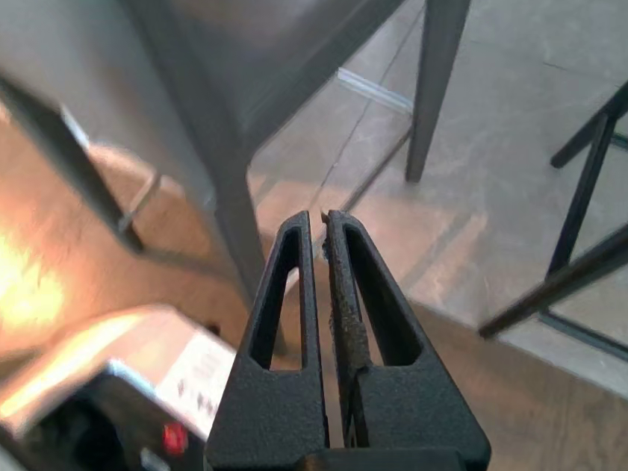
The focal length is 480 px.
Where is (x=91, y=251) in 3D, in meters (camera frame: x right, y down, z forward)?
(-0.442, 0.033, 0.934)

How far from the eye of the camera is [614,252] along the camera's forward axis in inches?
20.74

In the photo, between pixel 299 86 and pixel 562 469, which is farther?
pixel 562 469

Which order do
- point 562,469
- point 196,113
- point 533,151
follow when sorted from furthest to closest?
1. point 533,151
2. point 562,469
3. point 196,113

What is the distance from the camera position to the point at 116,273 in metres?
0.912

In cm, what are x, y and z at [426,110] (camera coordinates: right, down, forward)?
(16.6, -18.6, 73.2)

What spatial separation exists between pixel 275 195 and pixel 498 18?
651 millimetres

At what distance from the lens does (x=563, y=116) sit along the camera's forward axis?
0.993 meters

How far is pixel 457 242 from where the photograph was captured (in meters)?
0.894

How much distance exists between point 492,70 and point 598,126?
13.33 inches

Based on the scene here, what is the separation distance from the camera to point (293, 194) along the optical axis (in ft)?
3.143

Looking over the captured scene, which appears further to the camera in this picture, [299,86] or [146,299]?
[146,299]

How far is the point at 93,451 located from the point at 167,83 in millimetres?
509

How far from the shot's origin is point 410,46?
1098 millimetres

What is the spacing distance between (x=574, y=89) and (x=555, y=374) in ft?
1.920

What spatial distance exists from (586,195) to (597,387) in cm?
30.5

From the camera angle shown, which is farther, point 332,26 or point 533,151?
point 533,151

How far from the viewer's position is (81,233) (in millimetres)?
954

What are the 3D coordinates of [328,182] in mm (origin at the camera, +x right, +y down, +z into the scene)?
(28, -104, 964)

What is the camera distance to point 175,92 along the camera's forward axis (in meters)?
0.265

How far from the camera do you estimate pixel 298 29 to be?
0.358m

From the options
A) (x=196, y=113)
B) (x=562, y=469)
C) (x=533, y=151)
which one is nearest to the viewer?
(x=196, y=113)

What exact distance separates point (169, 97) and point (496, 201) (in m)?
0.781
